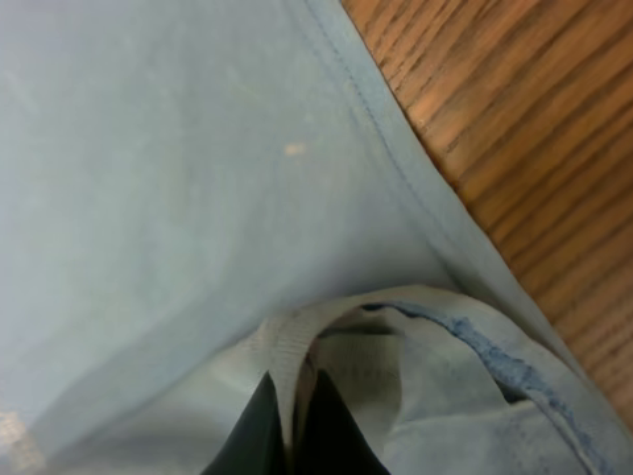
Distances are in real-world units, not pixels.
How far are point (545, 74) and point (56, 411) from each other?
0.828 ft

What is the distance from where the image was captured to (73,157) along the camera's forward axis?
17.9 centimetres

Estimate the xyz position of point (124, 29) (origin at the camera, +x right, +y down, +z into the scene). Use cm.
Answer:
(-7.5, -8.1, 16.1)

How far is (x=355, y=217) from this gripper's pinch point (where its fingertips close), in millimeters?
68

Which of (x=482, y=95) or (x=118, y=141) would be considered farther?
(x=118, y=141)

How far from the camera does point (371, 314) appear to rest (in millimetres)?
146

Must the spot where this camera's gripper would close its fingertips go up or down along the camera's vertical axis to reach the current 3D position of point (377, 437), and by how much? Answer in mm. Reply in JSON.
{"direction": "down", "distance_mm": 35}

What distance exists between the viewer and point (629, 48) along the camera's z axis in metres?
0.115

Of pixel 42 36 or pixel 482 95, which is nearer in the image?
pixel 482 95

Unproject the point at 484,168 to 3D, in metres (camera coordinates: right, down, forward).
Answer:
(0.050, -0.021, 0.131)

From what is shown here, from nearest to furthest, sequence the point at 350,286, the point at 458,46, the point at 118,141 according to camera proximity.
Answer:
the point at 458,46
the point at 350,286
the point at 118,141

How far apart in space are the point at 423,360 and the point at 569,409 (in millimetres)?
44

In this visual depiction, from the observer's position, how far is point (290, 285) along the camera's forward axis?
15.7cm

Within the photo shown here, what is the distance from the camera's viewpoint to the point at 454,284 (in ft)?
0.459

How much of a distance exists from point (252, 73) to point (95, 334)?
0.137 meters

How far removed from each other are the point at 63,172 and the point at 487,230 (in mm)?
173

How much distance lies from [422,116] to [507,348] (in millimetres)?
77

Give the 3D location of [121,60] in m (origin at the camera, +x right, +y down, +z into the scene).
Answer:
(-0.077, -0.070, 0.164)

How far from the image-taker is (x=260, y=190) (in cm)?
15.4

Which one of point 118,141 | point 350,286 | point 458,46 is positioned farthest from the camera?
point 118,141

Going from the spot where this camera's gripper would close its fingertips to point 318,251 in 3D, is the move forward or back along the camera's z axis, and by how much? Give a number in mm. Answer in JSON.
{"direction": "forward", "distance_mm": 57}

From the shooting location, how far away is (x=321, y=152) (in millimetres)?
145

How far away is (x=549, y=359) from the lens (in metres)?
0.133

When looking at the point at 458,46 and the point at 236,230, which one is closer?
the point at 458,46

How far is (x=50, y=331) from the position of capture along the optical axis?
201 mm

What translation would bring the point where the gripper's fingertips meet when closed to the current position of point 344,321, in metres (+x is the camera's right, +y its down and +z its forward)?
(0.015, -0.006, 0.054)
